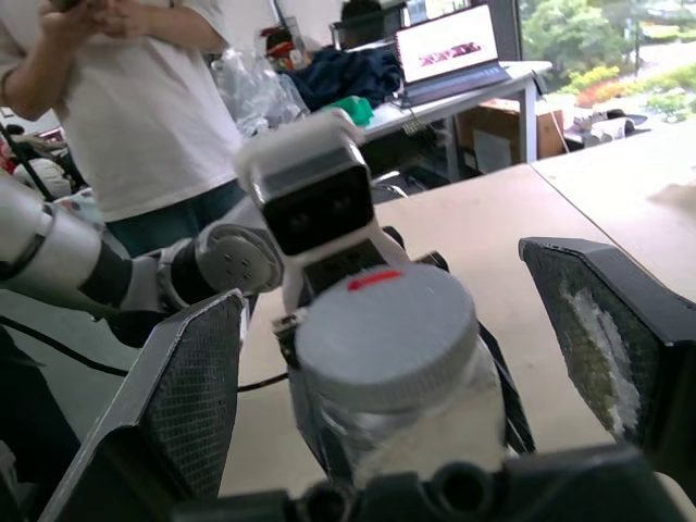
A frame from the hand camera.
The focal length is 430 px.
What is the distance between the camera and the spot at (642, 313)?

roughly 6.3 cm

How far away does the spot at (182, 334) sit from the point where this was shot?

roughly 7.6 cm

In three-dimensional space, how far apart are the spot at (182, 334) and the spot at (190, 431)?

roughly 1.7 cm

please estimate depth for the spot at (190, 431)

roughly 7.1 cm

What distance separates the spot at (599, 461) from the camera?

roughly 4.4 cm

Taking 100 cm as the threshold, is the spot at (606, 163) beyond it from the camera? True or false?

false

